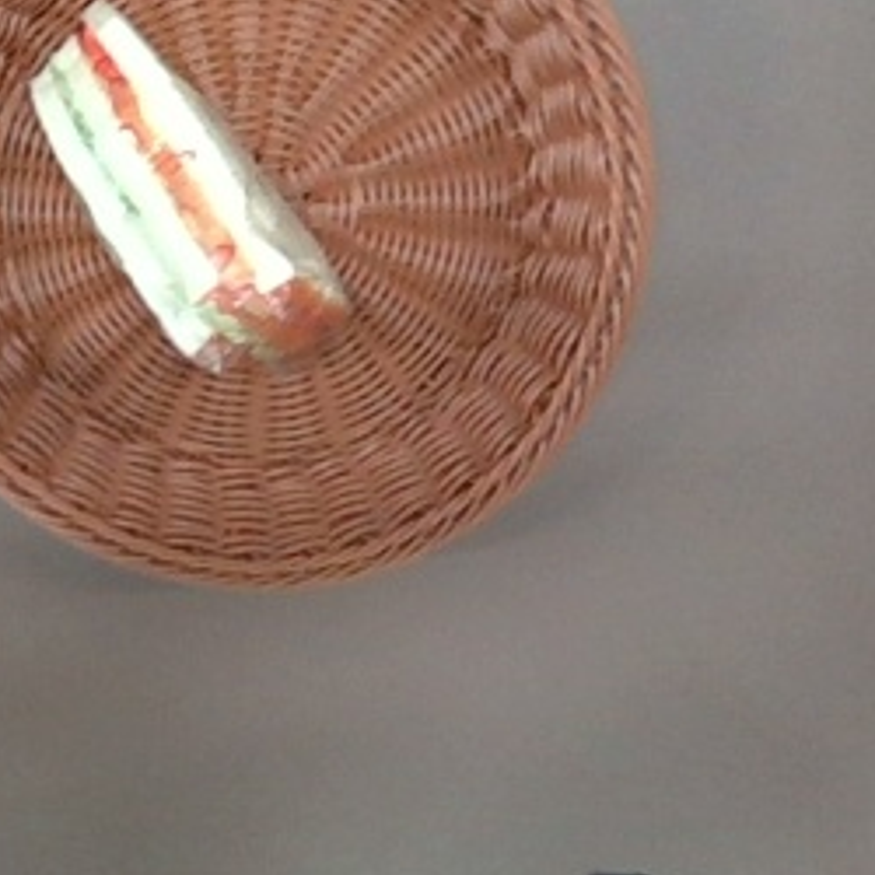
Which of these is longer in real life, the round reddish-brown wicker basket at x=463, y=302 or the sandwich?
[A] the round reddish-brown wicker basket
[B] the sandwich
[A] the round reddish-brown wicker basket
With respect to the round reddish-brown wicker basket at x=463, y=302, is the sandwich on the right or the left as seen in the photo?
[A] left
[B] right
[A] left
